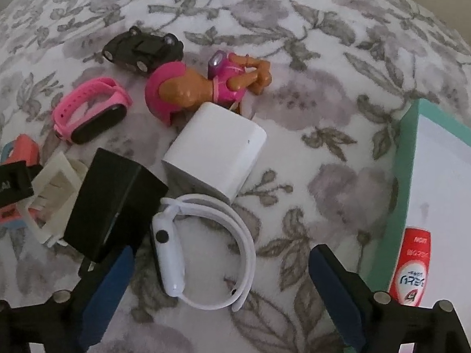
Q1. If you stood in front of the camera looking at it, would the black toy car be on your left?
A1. no

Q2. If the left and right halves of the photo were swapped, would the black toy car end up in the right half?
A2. yes

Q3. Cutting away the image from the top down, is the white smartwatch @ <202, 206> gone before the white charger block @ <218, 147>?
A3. no

